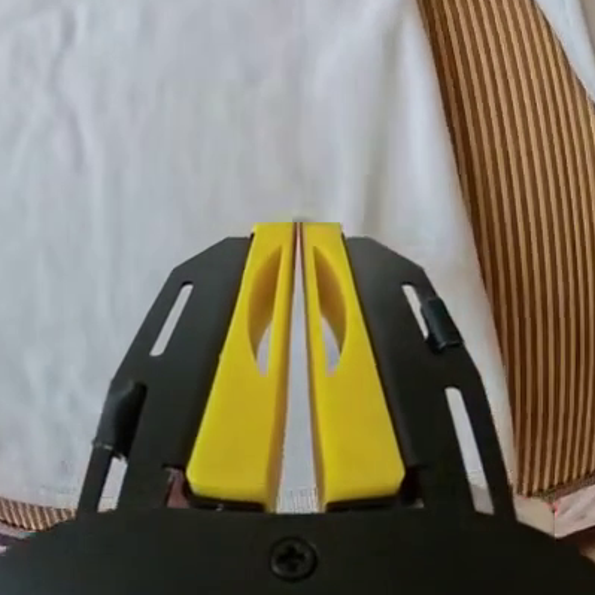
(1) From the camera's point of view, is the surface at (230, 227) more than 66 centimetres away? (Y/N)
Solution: N
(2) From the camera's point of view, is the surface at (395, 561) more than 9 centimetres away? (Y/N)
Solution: N
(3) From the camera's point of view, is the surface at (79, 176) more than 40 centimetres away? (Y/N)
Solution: N
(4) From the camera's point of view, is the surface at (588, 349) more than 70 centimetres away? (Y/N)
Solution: N
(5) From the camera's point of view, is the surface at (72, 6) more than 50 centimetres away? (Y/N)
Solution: N
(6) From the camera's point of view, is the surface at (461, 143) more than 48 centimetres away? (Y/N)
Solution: N
